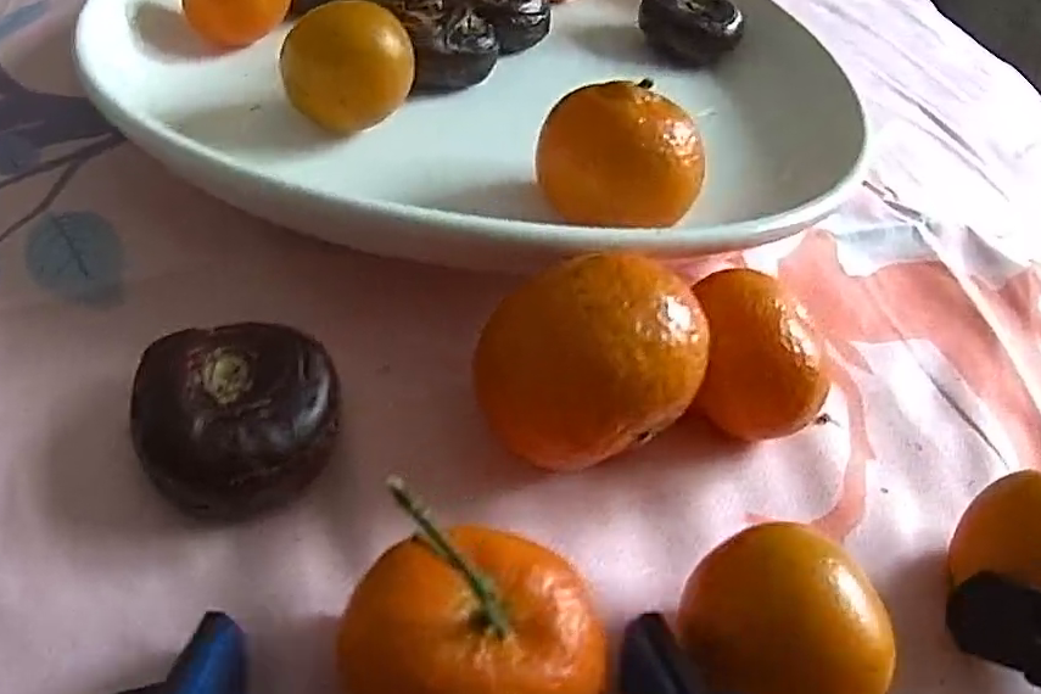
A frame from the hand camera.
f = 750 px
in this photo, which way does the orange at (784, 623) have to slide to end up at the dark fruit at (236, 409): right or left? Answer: Left
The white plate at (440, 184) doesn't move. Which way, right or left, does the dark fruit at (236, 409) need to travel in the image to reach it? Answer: Right
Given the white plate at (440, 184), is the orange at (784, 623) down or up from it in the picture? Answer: Down
